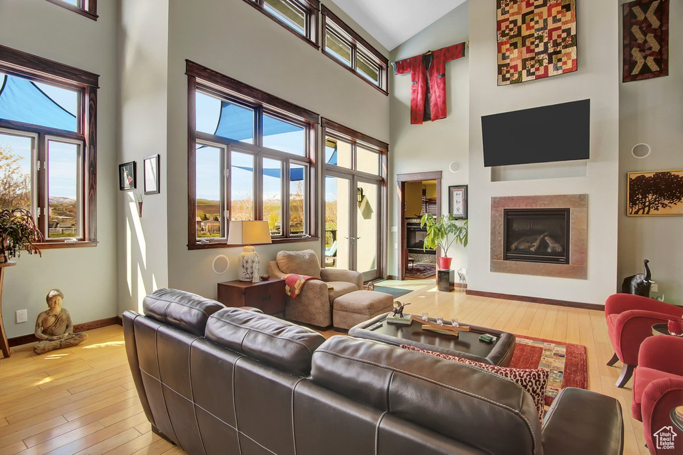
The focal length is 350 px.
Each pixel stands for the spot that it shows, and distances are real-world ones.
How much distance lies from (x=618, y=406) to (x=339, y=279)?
3.83 m

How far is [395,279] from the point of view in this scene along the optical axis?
7594 mm

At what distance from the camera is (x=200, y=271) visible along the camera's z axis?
3900mm

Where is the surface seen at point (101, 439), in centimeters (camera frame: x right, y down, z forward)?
(-142, 125, 206)

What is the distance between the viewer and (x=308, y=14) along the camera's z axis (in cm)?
562

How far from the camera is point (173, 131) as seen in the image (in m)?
3.68

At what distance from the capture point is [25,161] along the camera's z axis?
362 centimetres

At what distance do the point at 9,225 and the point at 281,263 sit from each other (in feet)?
8.75

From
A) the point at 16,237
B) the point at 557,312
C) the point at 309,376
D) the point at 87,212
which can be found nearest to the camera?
the point at 309,376

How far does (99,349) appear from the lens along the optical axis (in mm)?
3502

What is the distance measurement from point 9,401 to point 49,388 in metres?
0.23

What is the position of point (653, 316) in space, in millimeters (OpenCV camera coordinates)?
(2222, 633, 2484)

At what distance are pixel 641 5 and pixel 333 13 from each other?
4682mm

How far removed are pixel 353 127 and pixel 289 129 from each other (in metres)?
1.60

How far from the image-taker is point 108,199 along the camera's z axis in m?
4.23

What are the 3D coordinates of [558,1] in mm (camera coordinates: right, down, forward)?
(3243, -3372, 5219)

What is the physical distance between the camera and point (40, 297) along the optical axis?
12.1ft

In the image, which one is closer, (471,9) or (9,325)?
(9,325)

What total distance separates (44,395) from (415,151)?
6.72 metres

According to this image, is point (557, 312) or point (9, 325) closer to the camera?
point (9, 325)

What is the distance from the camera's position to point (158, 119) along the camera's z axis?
12.1 feet

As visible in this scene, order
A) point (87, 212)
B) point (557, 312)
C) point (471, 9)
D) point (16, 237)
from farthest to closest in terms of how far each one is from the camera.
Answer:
point (471, 9)
point (557, 312)
point (87, 212)
point (16, 237)

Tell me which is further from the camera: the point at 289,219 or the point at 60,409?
the point at 289,219
